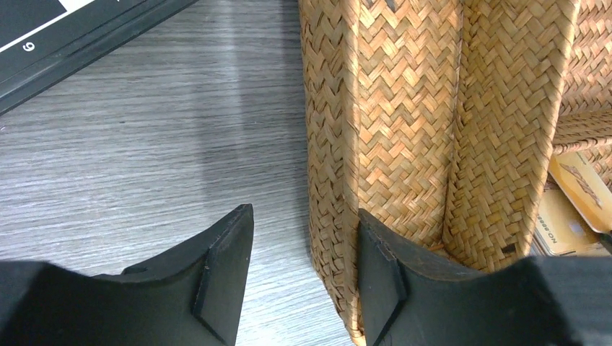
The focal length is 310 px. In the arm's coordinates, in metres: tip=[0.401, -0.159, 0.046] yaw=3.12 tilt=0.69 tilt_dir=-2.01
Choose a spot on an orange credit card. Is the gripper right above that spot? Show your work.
Orange credit card: pixel (587, 192)
Where the gripper would land: (283, 194)
Gap right in the picture ≈ 0.177 m
Gap up in the picture ≈ -0.003 m
Picture right, in the arm's axes = (cos(yaw), sin(yaw)) = (cos(3.12), sin(3.12)) = (-1.000, 0.022)
Picture up, in the arm's axes = (-sin(yaw), cos(yaw)) = (-0.022, -1.000)
Move = gap right × picture right + gap up × picture up = 0.177 × (-1.000, 0.022) + (-0.003) × (-0.022, -1.000) = (-0.177, 0.007) m
Target = tip + move = (0.401, -0.159) + (-0.177, 0.007) = (0.224, -0.152) m
Length of the move = √((-0.177)² + 0.007²) = 0.177 m
Lined up (within 0.02 m)? 0.177 ≥ 0.02, so no
